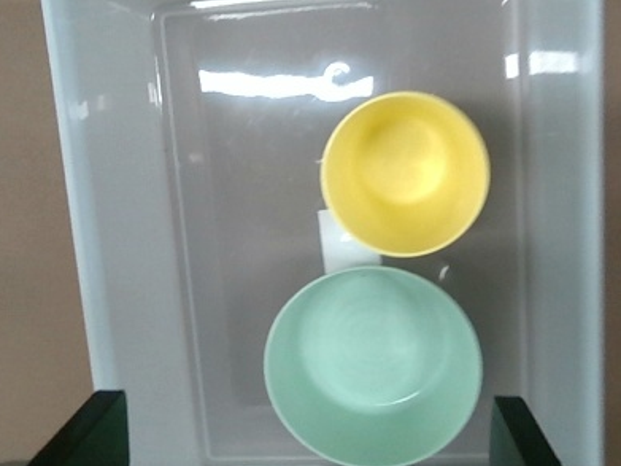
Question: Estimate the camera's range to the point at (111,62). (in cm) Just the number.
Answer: 32

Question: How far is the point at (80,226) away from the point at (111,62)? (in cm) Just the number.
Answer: 9

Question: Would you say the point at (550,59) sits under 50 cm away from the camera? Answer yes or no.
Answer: Yes.

